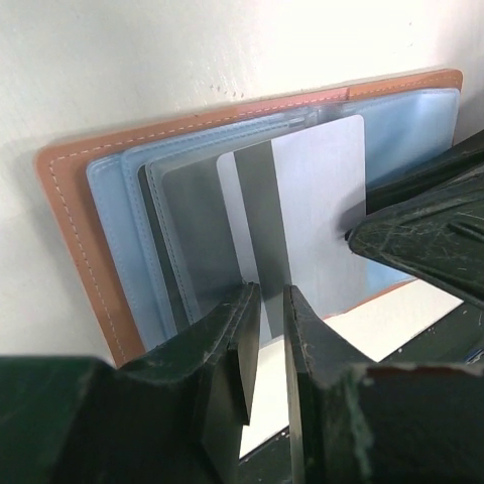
<question>Horizontal alignment with the silver-grey credit card at (311,202) requires moving which way, left or right? Tell me briefly.</question>
<answer>Looks like right.</answer>
